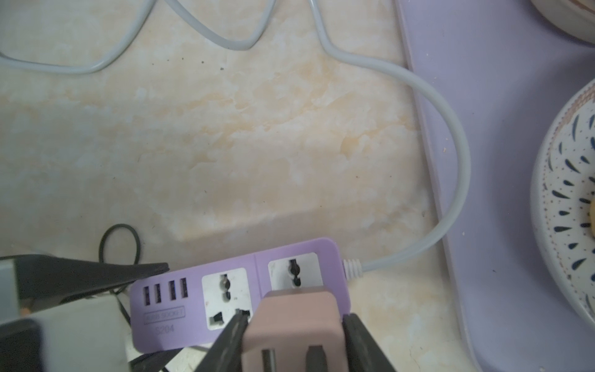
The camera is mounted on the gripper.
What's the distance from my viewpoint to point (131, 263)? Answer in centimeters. 18.7cm
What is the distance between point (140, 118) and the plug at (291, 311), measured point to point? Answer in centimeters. 22.5cm
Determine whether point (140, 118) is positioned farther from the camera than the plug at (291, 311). Yes
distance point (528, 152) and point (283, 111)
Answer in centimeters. 19.8cm
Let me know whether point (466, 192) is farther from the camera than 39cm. No
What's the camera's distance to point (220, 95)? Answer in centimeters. 20.1cm
